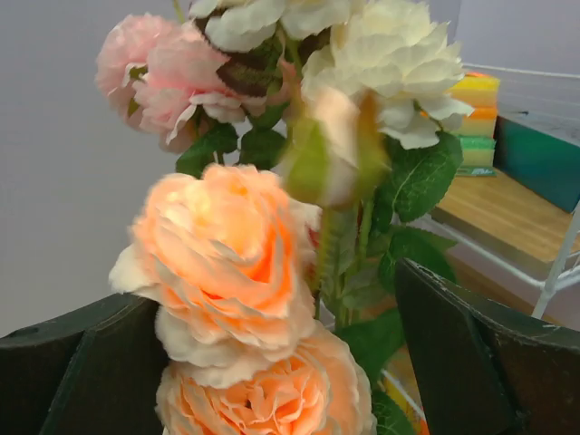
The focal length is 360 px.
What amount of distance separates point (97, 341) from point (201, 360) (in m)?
0.029

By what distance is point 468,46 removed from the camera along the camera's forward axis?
0.458 m

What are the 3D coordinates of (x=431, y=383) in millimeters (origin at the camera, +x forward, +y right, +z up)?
(108, 41, -49)

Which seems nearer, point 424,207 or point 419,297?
point 419,297

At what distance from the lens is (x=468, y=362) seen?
0.085m

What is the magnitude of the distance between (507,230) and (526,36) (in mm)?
300

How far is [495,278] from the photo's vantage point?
425mm

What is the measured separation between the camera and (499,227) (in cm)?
20.3

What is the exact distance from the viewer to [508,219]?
21.1cm

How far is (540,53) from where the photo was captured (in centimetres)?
36.2

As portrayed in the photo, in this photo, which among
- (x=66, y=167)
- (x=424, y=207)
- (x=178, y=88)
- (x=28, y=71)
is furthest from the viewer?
(x=66, y=167)

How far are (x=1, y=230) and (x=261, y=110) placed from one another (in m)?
0.387

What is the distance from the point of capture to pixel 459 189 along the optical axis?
0.824 feet

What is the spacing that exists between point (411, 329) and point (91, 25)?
41.1cm

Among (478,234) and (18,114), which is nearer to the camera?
(478,234)

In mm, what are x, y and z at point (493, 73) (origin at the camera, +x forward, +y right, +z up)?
(382, 212, 162)

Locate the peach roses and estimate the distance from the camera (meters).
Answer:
(227, 263), 0.095 meters

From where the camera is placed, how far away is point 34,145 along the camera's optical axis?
1.238ft
